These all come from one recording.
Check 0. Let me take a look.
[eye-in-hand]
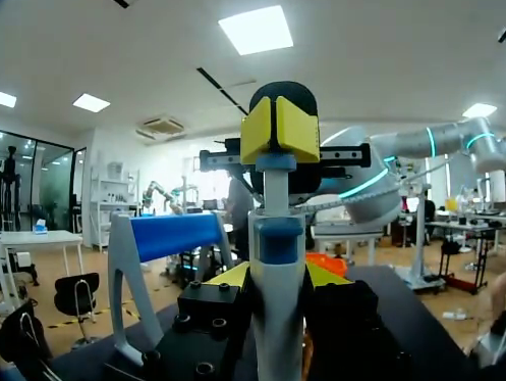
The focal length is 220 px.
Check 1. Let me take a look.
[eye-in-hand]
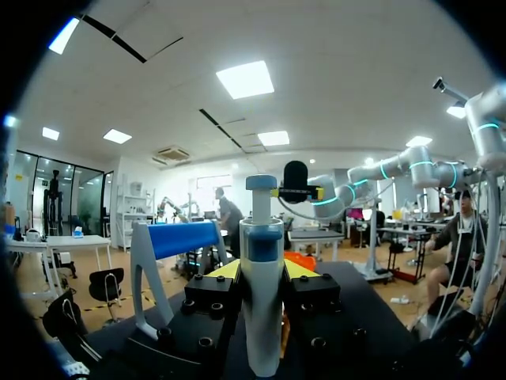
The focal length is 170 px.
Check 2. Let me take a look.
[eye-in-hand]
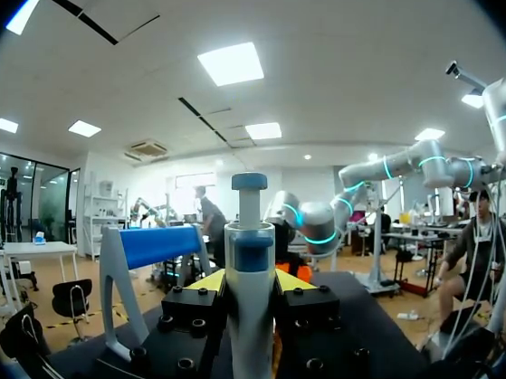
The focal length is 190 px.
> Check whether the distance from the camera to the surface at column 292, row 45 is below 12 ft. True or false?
True.
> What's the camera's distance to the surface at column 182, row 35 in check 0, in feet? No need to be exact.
5
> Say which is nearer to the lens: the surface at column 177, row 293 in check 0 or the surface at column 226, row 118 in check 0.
surface at column 177, row 293 in check 0
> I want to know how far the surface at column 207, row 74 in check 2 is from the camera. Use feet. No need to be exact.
6
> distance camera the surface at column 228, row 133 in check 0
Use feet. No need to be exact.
15
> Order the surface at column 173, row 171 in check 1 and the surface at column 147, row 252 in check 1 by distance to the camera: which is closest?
surface at column 147, row 252 in check 1
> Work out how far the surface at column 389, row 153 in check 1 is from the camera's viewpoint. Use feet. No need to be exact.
11
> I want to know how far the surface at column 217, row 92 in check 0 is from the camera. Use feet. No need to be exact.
10
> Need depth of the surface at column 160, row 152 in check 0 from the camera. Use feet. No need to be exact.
18
